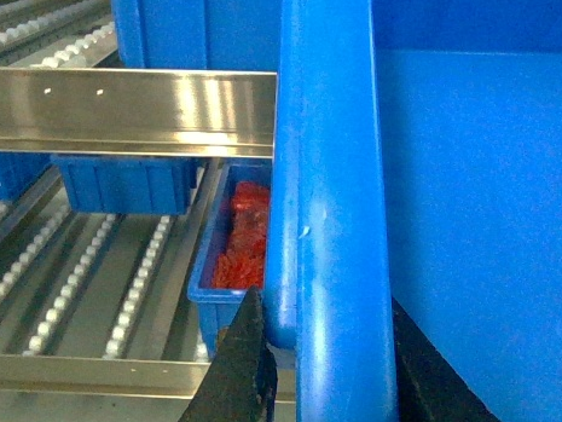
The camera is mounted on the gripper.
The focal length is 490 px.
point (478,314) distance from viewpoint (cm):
24
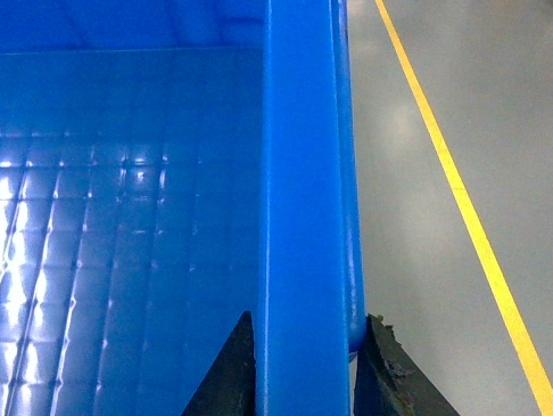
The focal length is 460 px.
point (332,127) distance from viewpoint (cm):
9
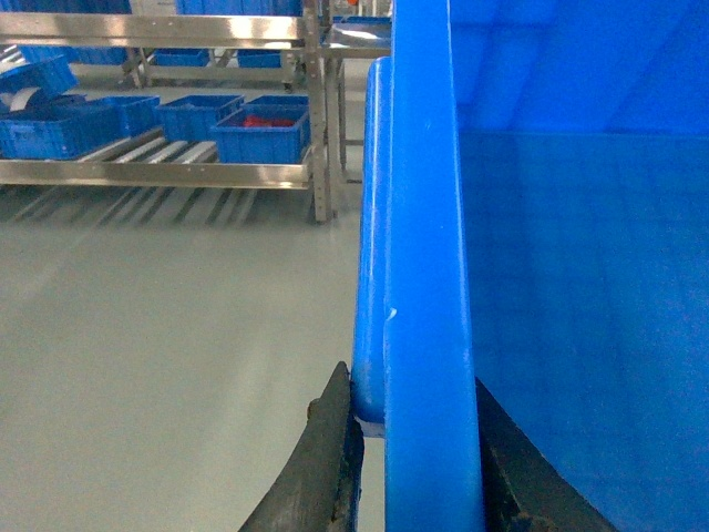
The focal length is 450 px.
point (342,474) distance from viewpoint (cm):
8
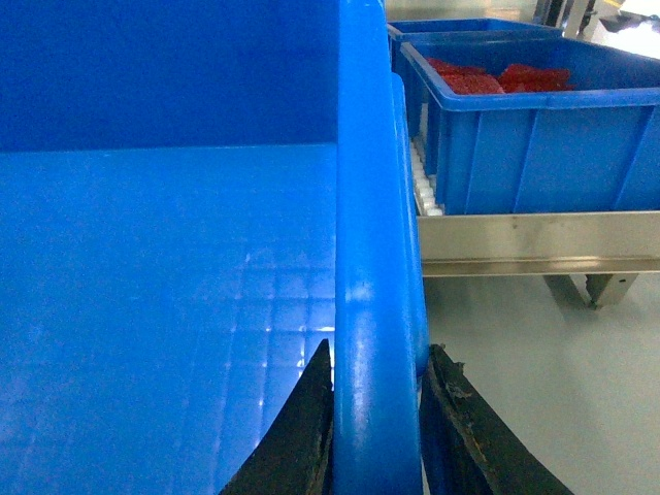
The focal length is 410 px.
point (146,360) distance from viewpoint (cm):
24
